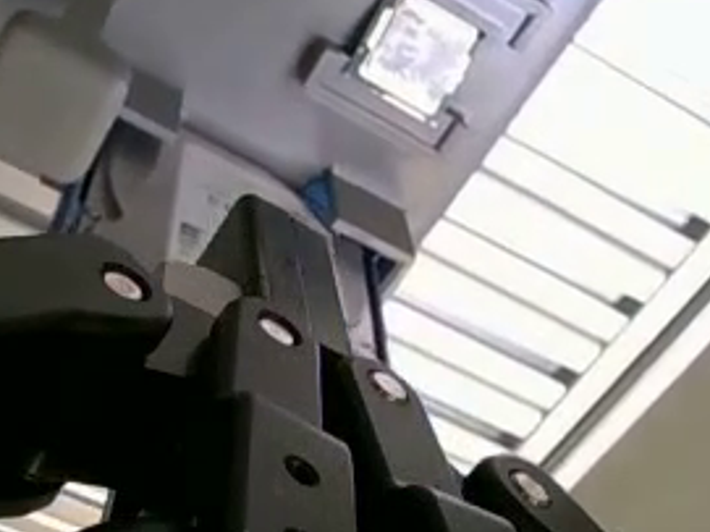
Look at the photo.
Would the surface at (368, 129) be more than 190 millimeters from the camera in this shot? Return a boolean. -> true
How far does the surface at (690, 187) sit from the surface at (347, 407) in mm? No need to be exact. Just the number. -> 318
Which lies at the greater depth: the surface at (423, 205) or the surface at (347, 407)? -> surface at (423, 205)
